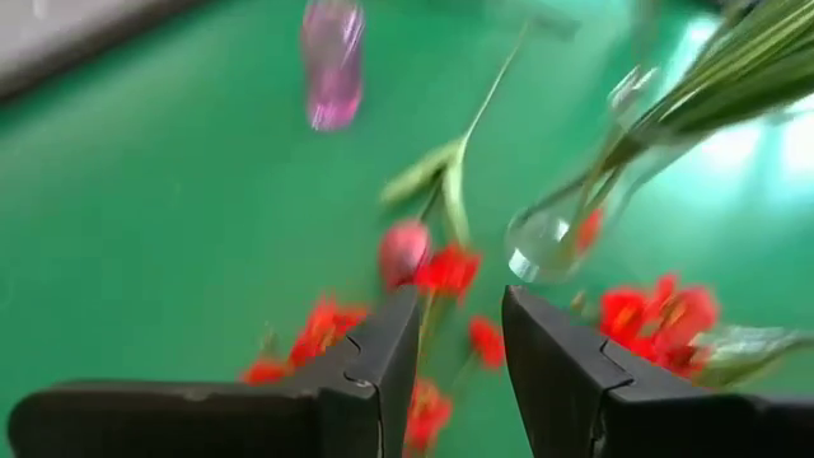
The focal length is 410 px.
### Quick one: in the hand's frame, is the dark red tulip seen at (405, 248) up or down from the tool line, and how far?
The TCP, moving up or down in the end effector's frame to center on the dark red tulip seen at (405, 248), needs to go 0.048 meters down.

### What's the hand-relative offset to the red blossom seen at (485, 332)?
The move is 0.037 meters right, 0.096 meters down and 0.133 meters forward.

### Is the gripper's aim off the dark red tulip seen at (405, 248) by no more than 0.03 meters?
No

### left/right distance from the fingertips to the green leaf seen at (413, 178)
Maybe 0.009 meters left.

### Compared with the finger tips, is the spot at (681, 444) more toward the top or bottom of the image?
The spot at (681, 444) is closer to the bottom edge than the finger tips.

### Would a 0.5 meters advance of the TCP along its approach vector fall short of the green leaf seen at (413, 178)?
No

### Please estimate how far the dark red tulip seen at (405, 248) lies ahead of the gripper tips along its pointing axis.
Roughly 0.157 meters.

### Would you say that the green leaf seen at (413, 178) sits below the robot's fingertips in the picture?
No.

